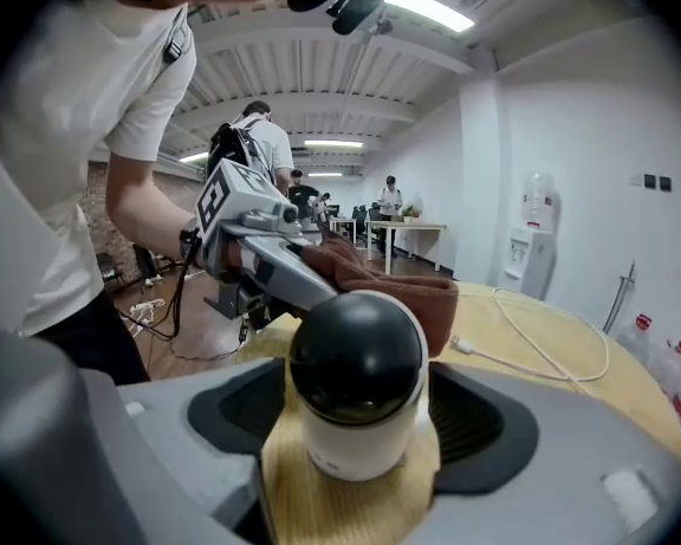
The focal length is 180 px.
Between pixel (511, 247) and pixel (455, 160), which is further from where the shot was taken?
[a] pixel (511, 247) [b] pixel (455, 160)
b
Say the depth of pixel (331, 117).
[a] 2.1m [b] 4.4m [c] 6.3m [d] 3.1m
d
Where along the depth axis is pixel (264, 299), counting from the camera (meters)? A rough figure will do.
0.2m
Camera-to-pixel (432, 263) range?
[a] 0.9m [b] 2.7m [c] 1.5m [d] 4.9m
b
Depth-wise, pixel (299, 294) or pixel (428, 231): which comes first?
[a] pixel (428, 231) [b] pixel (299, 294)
b
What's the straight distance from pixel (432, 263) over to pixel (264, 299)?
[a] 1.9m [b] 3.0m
b
